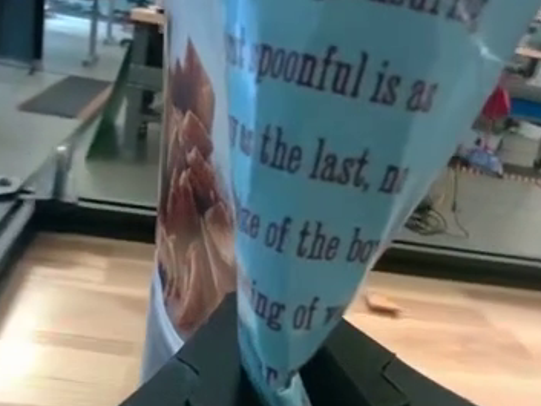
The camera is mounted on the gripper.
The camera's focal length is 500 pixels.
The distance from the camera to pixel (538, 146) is 516 centimeters.
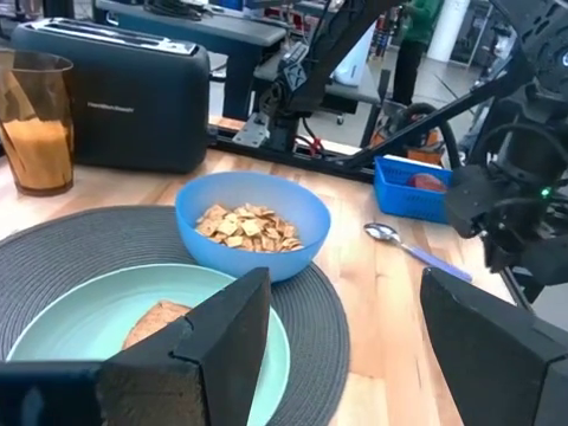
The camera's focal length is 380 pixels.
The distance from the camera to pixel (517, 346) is 6 centimeters.
